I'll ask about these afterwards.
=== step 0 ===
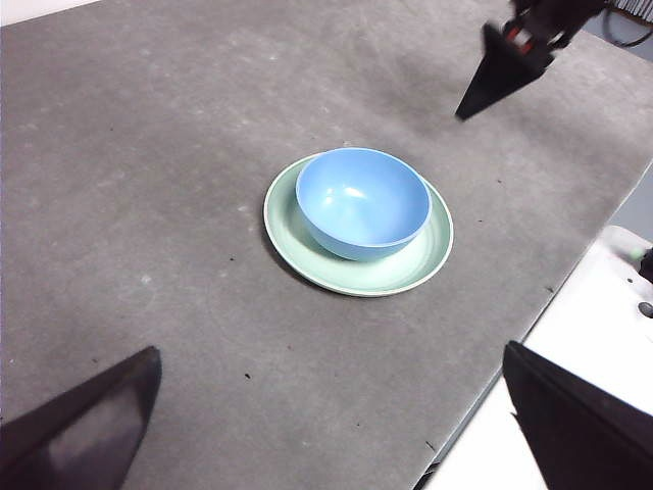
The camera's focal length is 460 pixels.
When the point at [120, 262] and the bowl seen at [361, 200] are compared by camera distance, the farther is the bowl seen at [361, 200].
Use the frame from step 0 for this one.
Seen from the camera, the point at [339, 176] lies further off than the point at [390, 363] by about 96 mm.
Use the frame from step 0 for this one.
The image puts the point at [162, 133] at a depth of 562 mm.
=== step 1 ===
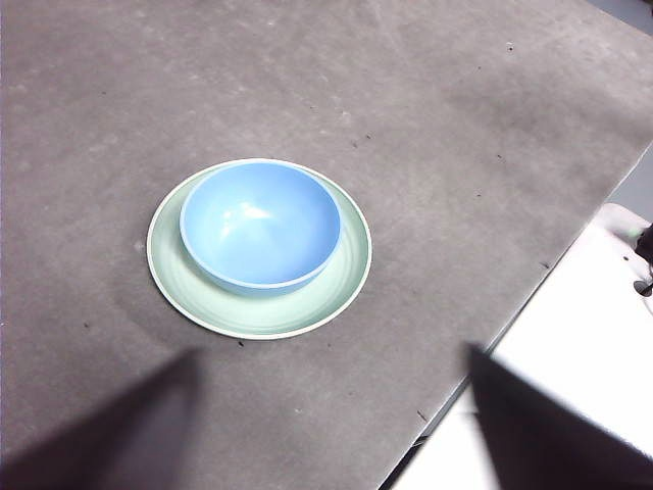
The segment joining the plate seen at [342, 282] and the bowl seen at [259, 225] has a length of 101 mm.
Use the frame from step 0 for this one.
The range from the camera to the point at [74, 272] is 429 mm.
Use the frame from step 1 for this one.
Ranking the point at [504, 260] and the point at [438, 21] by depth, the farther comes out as the point at [438, 21].
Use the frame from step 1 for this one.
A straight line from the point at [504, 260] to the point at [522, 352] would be 101 mm long.
